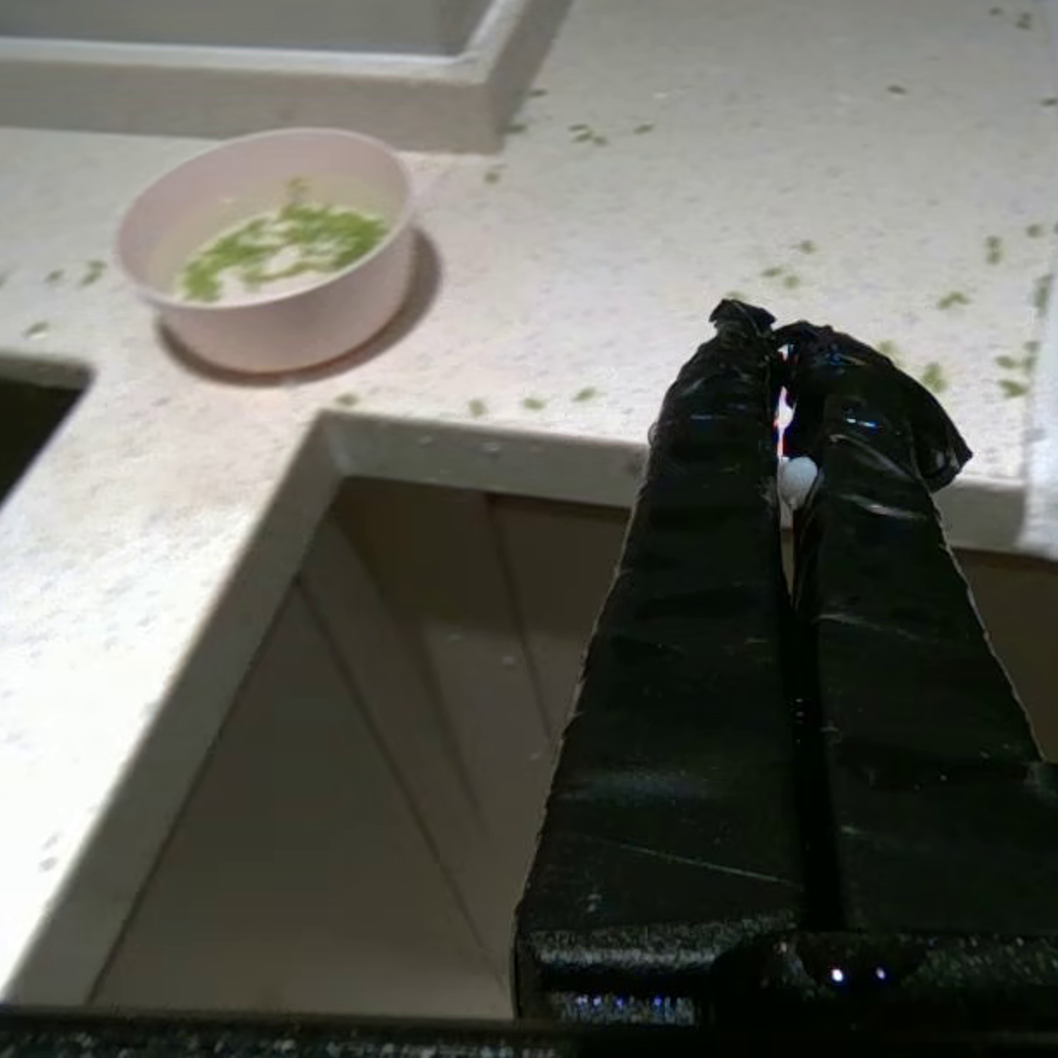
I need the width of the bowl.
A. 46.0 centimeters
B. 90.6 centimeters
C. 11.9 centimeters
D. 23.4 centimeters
C. 11.9 centimeters
